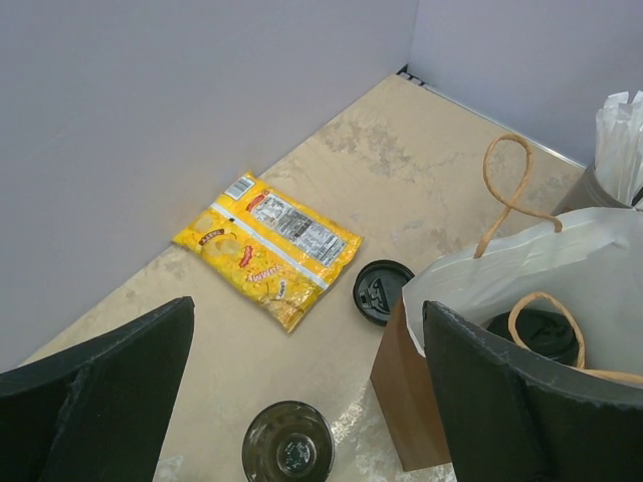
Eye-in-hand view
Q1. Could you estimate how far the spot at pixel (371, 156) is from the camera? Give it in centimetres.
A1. about 69.7 centimetres

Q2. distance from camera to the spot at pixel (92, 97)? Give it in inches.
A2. about 15.8 inches

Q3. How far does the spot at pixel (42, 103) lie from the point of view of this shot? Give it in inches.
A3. about 14.6 inches

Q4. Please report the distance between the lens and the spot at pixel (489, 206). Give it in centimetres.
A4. about 63.5 centimetres

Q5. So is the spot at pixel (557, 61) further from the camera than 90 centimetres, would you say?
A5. no

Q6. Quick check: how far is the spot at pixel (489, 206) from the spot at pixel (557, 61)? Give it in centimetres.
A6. about 27.0 centimetres

